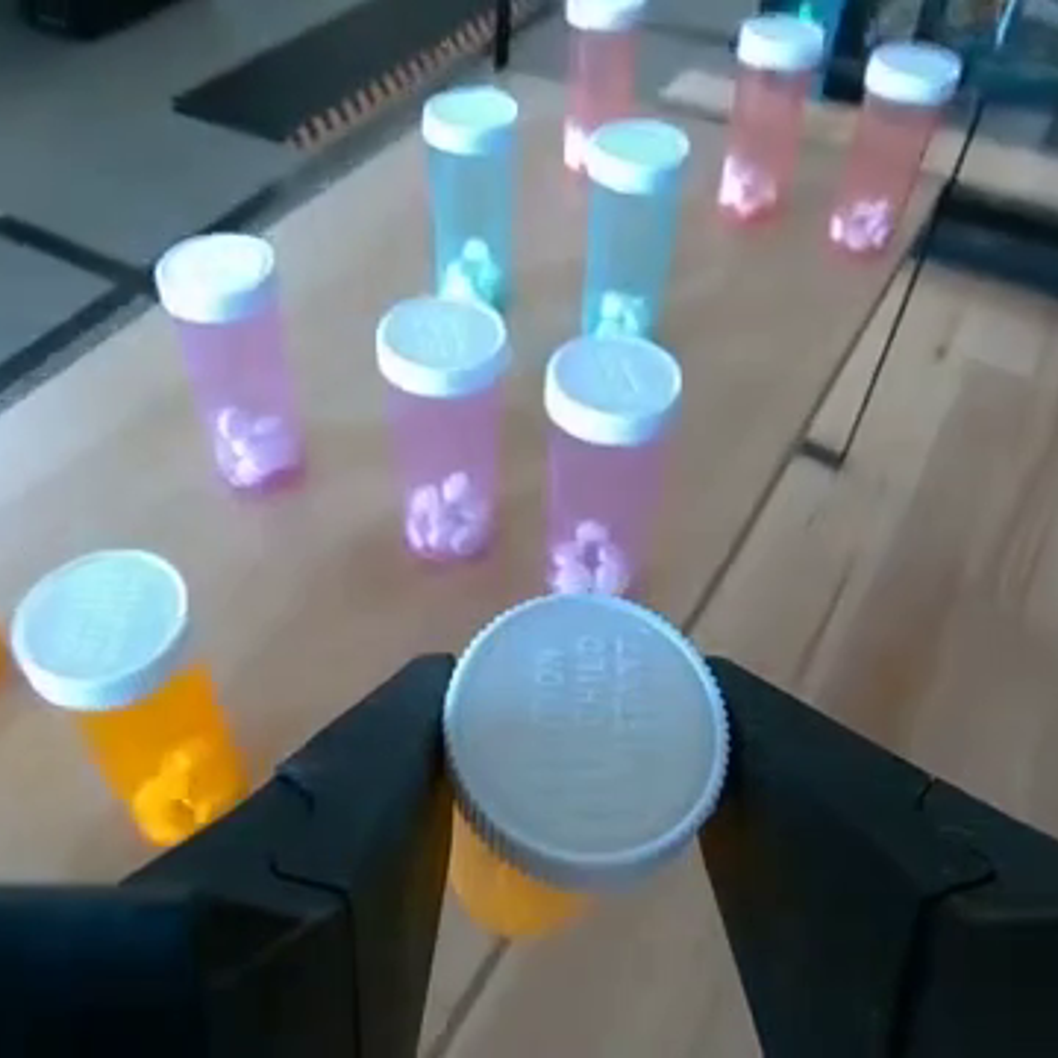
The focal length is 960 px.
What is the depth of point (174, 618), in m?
0.144
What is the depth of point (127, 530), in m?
0.237
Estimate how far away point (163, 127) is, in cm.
256.4
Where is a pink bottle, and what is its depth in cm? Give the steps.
Position in the image: (445, 354)
Opposite edges: (392, 430), (498, 430)
Span in pixels = 498 - 392 = 106 px
Actual span ≈ 2.3 cm
Distance from the camera = focal length · actual span / span in pixels = 960 · 2.3 / 106 = 20.8 cm
